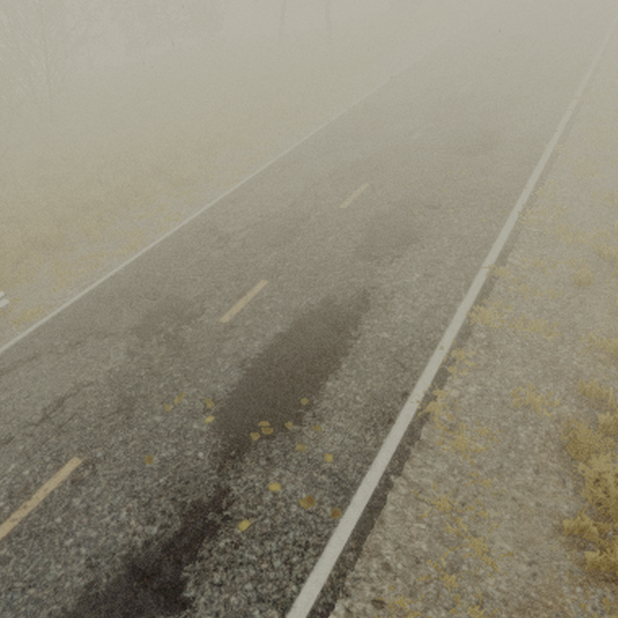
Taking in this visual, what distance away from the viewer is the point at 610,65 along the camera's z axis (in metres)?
22.1

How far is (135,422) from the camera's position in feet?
24.1

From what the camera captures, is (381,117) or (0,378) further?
(381,117)

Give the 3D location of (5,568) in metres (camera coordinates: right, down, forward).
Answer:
(-3.54, 3.03, 5.44)

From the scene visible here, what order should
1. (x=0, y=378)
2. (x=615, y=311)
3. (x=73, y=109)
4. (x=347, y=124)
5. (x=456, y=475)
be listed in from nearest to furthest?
1. (x=456, y=475)
2. (x=0, y=378)
3. (x=615, y=311)
4. (x=347, y=124)
5. (x=73, y=109)

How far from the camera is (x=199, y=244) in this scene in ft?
39.6

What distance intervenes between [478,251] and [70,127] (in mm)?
19663

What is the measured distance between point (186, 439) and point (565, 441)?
15.9ft

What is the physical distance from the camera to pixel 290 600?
208 inches

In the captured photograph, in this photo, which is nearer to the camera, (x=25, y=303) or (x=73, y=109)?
(x=25, y=303)

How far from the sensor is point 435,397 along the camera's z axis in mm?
7860

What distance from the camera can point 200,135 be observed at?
19.4 m

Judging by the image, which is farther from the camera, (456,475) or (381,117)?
(381,117)

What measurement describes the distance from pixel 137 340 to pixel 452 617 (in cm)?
639

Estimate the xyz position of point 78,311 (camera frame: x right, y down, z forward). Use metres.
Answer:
(-4.71, 0.05, 10.08)

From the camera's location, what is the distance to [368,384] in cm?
794

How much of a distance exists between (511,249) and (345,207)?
3.83 meters

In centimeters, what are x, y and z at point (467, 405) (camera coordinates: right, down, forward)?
(222, 142, 778)

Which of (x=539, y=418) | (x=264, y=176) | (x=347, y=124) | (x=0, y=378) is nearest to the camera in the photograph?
(x=539, y=418)

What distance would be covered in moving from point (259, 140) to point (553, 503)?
1560 centimetres

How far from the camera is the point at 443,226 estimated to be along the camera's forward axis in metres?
12.0

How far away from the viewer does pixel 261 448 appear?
6.92 m
